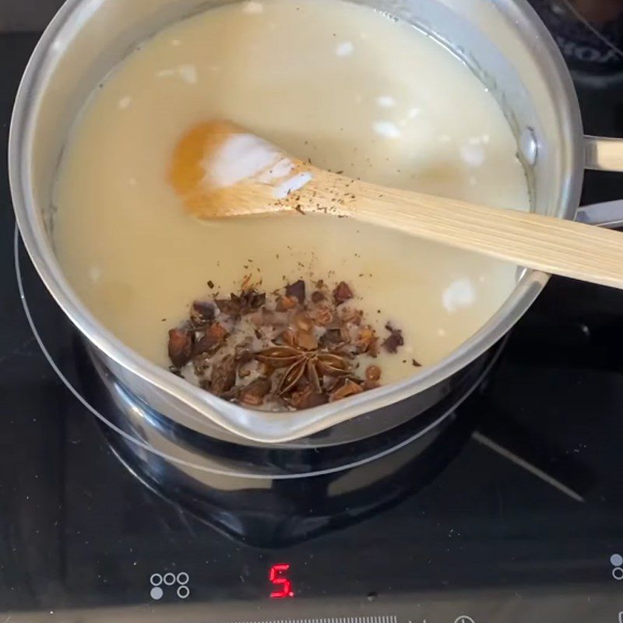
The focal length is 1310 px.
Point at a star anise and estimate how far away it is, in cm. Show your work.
Pixel: (304, 366)
Opposite edges: (258, 360), (350, 369)
Size in the image = sqrt((350 - 258)**2 + (369 - 360)**2) = 92 px
Real size ~ 2.6 cm
Depth = focal length * real size / size in the image = 1310 * 2.6 / 92 = 37.0 cm
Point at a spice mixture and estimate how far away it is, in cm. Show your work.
Pixel: (280, 346)
Opposite edges: (168, 348), (402, 343)
Size in the image = sqrt((402 - 168)**2 + (348 - 343)**2) = 234 px
Real size ~ 6.7 cm
Depth = focal length * real size / size in the image = 1310 * 6.7 / 234 = 37.5 cm
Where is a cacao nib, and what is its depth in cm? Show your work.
Pixel: (180, 346)
Opposite edges: (178, 368), (181, 329)
Size in the image = sqrt((181 - 178)**2 + (368 - 329)**2) = 39 px
Real size ~ 1.1 cm
Depth = focal length * real size / size in the image = 1310 * 1.1 / 39 = 36.9 cm
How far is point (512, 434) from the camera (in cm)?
37.5
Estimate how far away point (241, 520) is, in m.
0.36
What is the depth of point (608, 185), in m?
0.41
